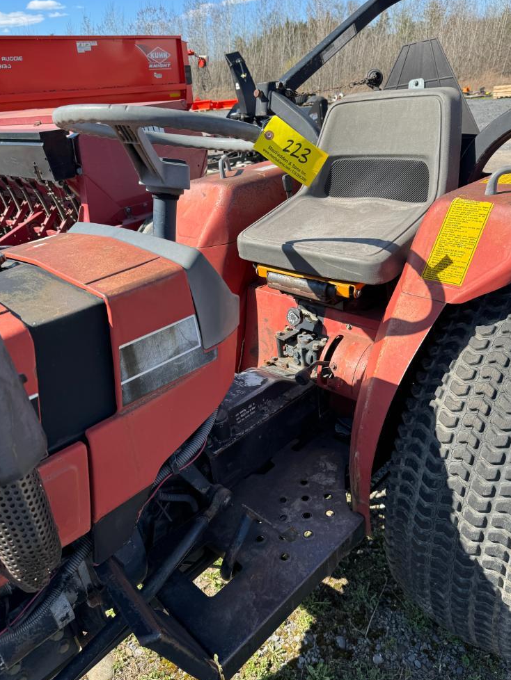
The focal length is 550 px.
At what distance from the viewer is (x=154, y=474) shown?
3.67ft

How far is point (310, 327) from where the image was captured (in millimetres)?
1845

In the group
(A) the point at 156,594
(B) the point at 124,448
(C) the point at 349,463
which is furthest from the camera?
(C) the point at 349,463

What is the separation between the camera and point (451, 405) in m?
1.31

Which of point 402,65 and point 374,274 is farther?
point 402,65

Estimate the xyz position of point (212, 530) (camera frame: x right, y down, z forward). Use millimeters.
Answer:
(-117, 522, 1494)

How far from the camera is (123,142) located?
1.03m

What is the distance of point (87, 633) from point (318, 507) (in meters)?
0.67

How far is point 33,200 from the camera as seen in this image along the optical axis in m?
4.02

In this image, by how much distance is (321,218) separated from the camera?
1751 millimetres

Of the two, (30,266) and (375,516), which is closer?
(30,266)

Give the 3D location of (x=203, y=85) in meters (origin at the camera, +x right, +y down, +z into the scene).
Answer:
(-1.75, -8.56, 18.26)

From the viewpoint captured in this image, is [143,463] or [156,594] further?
[156,594]

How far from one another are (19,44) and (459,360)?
538 centimetres

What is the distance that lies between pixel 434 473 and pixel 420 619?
66cm

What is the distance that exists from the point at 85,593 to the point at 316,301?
3.62 ft

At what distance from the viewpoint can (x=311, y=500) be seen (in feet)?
5.21

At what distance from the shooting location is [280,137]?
1230mm

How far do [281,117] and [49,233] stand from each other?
7.51ft

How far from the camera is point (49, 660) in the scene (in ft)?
3.74

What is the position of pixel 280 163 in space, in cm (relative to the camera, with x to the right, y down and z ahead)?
(6, -41, 126)

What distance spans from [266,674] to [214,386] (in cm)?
96

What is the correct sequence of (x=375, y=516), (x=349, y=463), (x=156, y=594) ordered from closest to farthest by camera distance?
(x=156, y=594) → (x=349, y=463) → (x=375, y=516)
